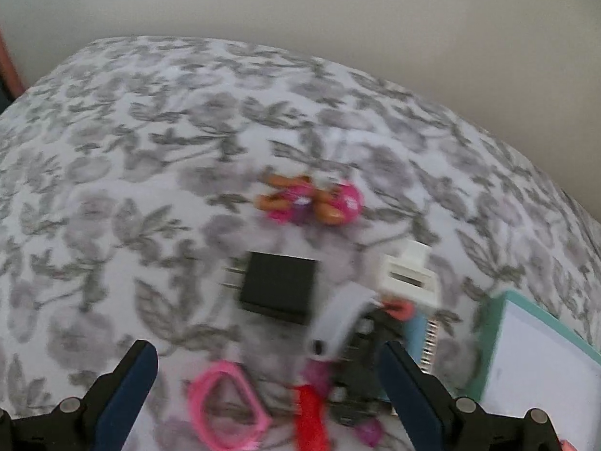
Q: Say the depth of the teal-rimmed white tray. Give it in inches.
A: Approximately 6.9 inches.
Q: Please tell me the depth of the black square plug adapter as seen from the camera. Give it in inches.
A: Approximately 7.7 inches.
Q: Let me know whether the black square plug adapter exceeds 0.8 inches in width.
A: Yes.
Q: How far is the teal-rimmed white tray @ (493, 342) to the black square plug adapter @ (279, 289)? Give it in inches.
A: Approximately 7.0 inches.
